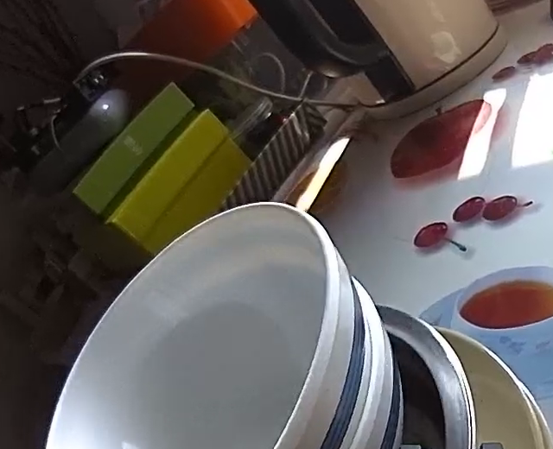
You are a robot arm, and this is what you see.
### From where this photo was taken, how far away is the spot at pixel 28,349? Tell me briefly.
96.2 cm from the camera.

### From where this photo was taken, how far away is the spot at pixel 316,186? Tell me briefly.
44.4 cm from the camera.

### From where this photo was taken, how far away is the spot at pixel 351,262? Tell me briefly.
32.1 cm from the camera.

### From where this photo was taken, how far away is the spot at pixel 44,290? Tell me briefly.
98.6 cm from the camera.

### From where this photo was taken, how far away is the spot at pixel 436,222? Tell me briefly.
28.7 cm from the camera.

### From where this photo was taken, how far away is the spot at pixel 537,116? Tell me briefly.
29.2 cm from the camera.

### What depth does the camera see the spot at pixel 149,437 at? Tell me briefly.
Looks like 17.2 cm.

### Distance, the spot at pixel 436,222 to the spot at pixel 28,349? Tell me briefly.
Roughly 92.7 cm.

